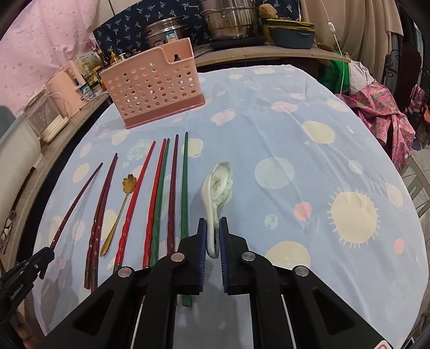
**what is distance of the point at x=104, y=146 to the camera
[inches]**
12.6 inches

**Where along the depth axis is the ceramic soup spoon @ x=216, y=186, counting from the camera? [inches]**
6.1 inches

**camera to the point at x=101, y=143 distance pls
[inches]**
12.9 inches

**which is nearer, the point at x=115, y=155 or the point at x=195, y=214**
the point at x=195, y=214

**Is the point at x=275, y=186 more in the foreground than the point at x=174, y=144? Answer yes or no.**
yes

